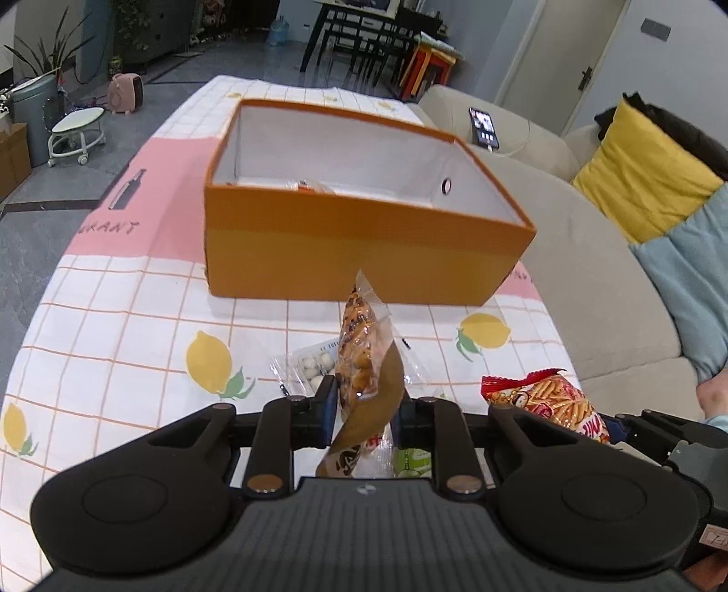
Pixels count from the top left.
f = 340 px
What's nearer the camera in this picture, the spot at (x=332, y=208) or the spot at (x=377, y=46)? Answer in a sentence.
The spot at (x=332, y=208) sits closer.
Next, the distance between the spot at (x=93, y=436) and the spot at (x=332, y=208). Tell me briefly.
Roughly 24.6 centimeters in a straight line.
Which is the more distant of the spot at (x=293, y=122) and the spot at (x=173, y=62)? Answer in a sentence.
It's the spot at (x=173, y=62).
